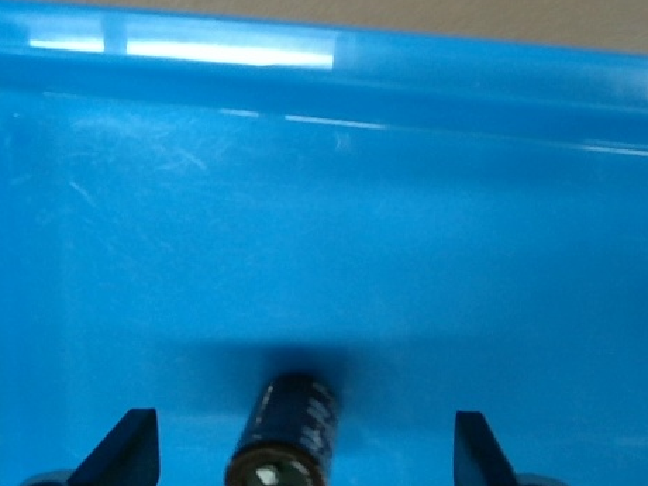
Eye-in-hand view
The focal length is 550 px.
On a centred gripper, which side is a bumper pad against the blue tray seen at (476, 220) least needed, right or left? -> Left.
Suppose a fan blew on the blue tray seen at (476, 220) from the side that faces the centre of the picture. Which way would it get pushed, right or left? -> Right.
